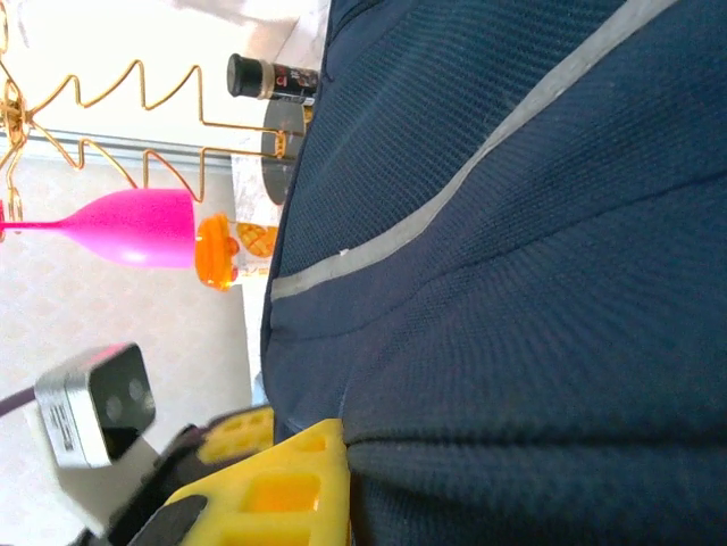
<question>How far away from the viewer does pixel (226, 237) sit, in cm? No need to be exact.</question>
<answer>53 centimeters</answer>
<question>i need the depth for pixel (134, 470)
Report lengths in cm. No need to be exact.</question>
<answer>19 centimeters</answer>
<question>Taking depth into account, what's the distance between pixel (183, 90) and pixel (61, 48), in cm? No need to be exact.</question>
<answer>16 centimeters</answer>
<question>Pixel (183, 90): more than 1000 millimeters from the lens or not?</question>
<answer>No</answer>
